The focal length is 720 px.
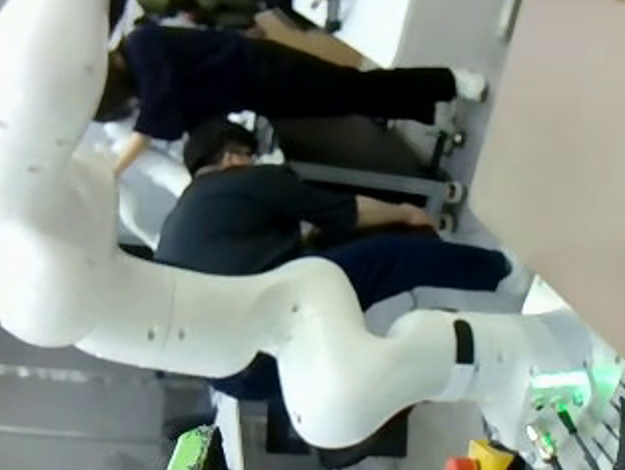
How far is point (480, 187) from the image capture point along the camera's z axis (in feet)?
3.050

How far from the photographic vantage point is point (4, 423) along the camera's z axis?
391.3cm

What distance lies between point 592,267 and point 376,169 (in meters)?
2.179

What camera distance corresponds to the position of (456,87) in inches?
113.00

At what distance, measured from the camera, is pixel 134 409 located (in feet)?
13.823

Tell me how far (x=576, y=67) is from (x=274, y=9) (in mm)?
4667

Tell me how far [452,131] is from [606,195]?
2.423m

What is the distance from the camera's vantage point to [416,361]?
0.800 metres

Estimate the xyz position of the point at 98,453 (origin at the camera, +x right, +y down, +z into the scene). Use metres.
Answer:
(-1.231, 1.213, 3.895)

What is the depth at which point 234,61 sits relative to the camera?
2.570 meters

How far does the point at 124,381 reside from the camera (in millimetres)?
4394

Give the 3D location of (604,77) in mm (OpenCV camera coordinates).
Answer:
(291, -163, 684)

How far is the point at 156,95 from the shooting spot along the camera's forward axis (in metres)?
2.424

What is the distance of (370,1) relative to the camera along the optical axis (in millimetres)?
1680

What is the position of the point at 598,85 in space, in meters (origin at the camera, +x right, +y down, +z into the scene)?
(0.289, -0.156, 0.696)

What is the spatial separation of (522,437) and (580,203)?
0.350 metres
